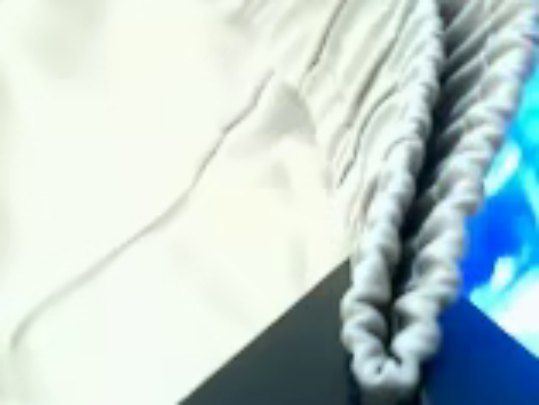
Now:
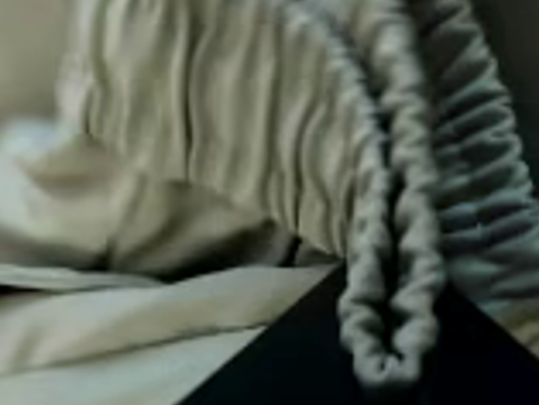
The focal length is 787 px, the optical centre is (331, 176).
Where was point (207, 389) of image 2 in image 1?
on the gripper
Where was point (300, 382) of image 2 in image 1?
on the gripper
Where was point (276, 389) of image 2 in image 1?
on the gripper
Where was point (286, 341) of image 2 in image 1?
on the gripper
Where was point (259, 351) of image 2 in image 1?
on the gripper
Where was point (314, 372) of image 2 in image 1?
on the gripper
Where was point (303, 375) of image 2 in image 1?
on the gripper
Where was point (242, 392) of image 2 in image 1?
on the gripper
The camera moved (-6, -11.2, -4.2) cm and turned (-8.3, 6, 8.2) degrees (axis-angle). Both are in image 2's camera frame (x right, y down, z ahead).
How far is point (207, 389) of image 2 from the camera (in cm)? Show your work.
Match in image 1: it moves with the camera, so can't triangulate
Estimated depth ≈ 11.0 cm
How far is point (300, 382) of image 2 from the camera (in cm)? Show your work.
Match in image 1: it moves with the camera, so can't triangulate
Estimated depth ≈ 11.2 cm
